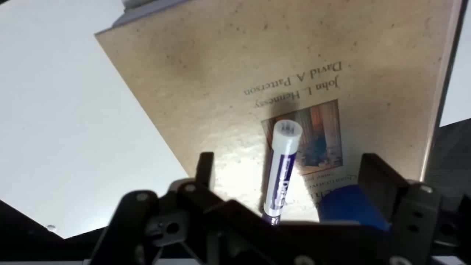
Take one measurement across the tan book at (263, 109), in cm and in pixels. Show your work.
Actual size ≈ 19.8 cm
Edge pixels: (144, 109), (436, 109)
Apparent size = 436 - 144 = 292 px
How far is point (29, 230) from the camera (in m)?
1.46
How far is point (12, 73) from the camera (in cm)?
24.7
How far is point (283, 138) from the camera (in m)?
0.17
